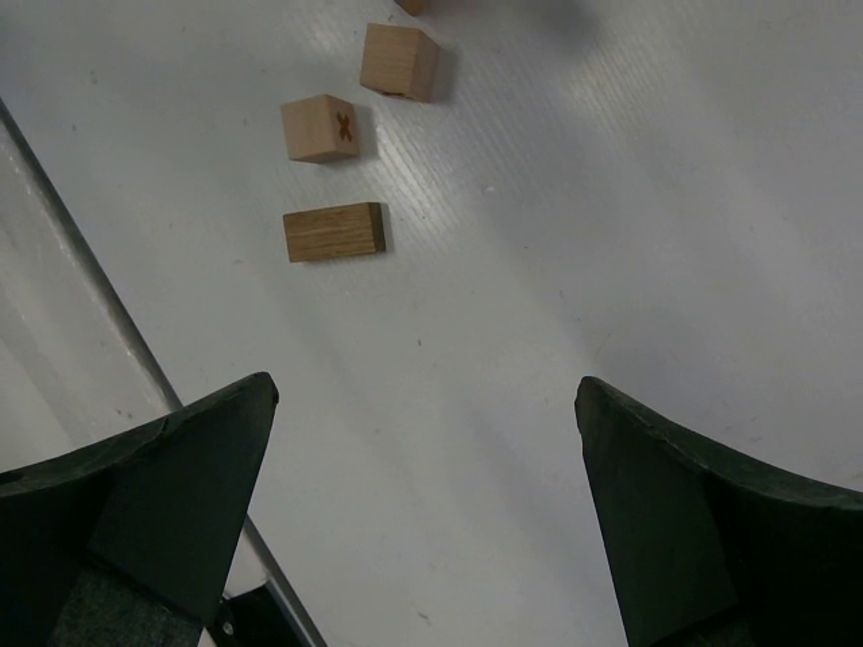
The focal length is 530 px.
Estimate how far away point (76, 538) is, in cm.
7.1
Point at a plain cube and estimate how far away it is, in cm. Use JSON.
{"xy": [321, 134], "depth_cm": 28.5}
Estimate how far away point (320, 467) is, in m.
0.365
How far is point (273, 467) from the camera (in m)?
0.379
